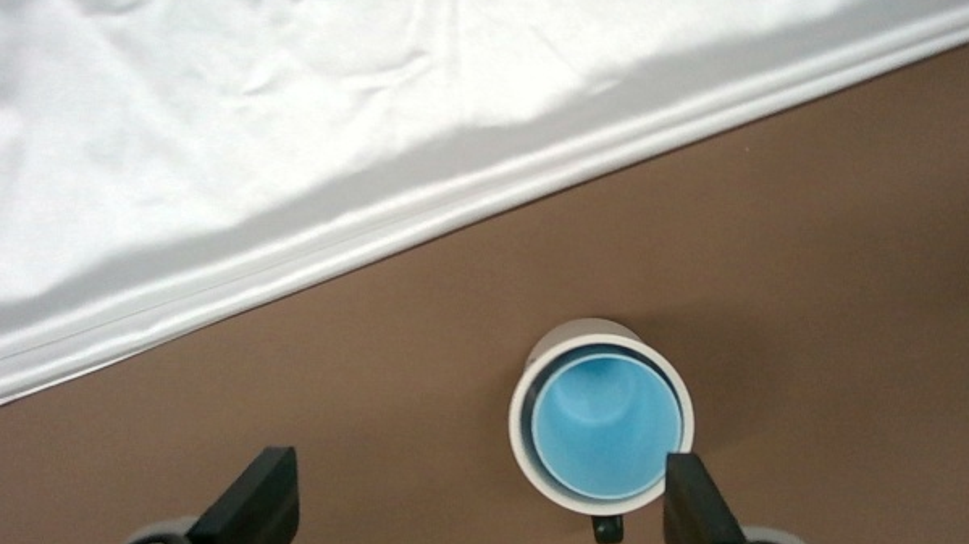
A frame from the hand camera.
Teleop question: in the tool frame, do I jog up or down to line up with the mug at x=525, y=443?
Down.

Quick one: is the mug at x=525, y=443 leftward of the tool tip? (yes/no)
No.

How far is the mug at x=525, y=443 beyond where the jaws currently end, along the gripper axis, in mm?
About 155 millimeters.

